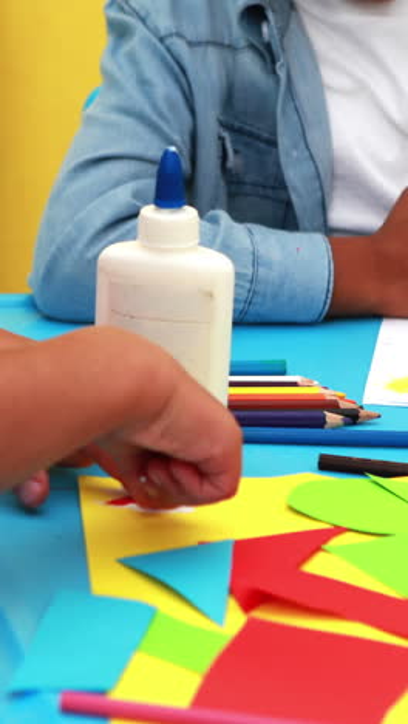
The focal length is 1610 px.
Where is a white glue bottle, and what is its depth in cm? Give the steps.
Position in the image: (170, 283)
Edge pixels: (164, 153), (223, 401)
Size in the image = √((223 - 164)² + (401 - 153)²) = 255 px
Actual size ≈ 10.5 cm
Depth = focal length × actual size / size in the image = 1610 × 10.5 / 255 = 66.3 cm
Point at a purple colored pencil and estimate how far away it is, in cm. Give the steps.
Position in the image: (289, 418)
Edge pixels: (235, 416), (351, 421)
Size in the image = √((351 - 235)² + (421 - 416)²) = 116 px
Actual size ≈ 5.5 cm
Depth = focal length × actual size / size in the image = 1610 × 5.5 / 116 = 76.3 cm
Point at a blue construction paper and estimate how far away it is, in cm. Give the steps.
Position in the image: (82, 644)
Edge pixels: (10, 687), (147, 605)
Size in the image = √((147 - 10)² + (687 - 605)²) = 160 px
Actual size ≈ 5.7 cm
Depth = focal length × actual size / size in the image = 1610 × 5.7 / 160 = 57.4 cm
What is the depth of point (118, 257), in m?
0.67
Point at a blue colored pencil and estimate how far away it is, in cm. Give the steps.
Position in the image: (326, 437)
Edge pixels: (244, 435), (407, 438)
Size in the image = √((407 - 244)² + (438 - 435)²) = 163 px
Actual size ≈ 7.6 cm
Depth = focal length × actual size / size in the image = 1610 × 7.6 / 163 = 75.1 cm
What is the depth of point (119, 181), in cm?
98.2
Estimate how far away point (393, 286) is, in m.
0.97
